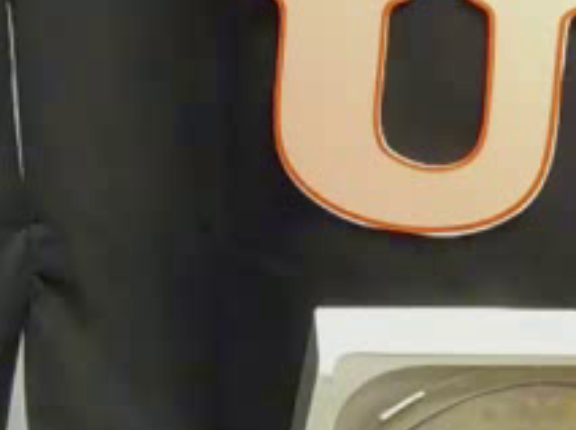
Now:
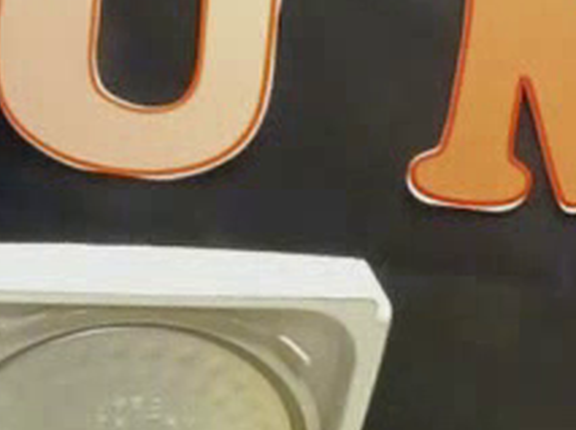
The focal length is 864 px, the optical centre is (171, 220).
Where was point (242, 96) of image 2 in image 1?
[526, 156]
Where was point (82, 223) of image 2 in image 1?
[366, 277]
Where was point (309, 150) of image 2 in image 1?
out of view
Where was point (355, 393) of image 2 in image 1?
out of view
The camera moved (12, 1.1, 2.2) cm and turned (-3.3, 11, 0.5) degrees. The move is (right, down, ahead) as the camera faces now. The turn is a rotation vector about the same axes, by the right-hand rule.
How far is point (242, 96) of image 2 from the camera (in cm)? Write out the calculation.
In image 1: (526, 156)
Lens distortion: too large to triangulate
Depth ≈ 79.7 cm
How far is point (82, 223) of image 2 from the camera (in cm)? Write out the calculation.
In image 1: (366, 277)
Lens distortion: too large to triangulate
Depth ≈ 86.7 cm
